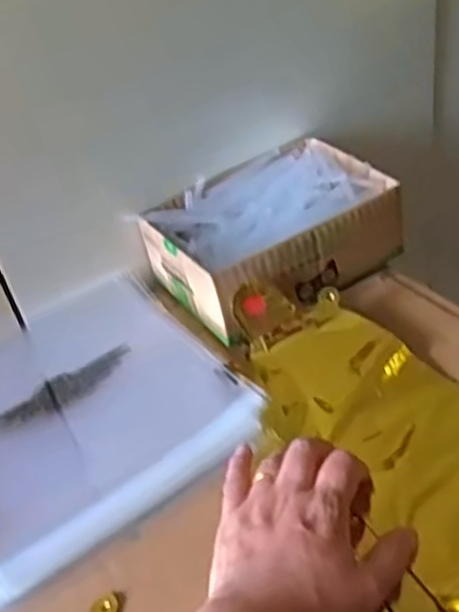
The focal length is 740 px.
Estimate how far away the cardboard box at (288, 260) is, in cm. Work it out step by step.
Edge pixels: (168, 292), (391, 175)
Real size ≈ 21.1 cm
Size in the image = √((391 - 168)² + (292 - 175)²) = 252 px
Distance from the camera = focal length × real size / size in the image = 740 × 21.1 / 252 = 62.0 cm
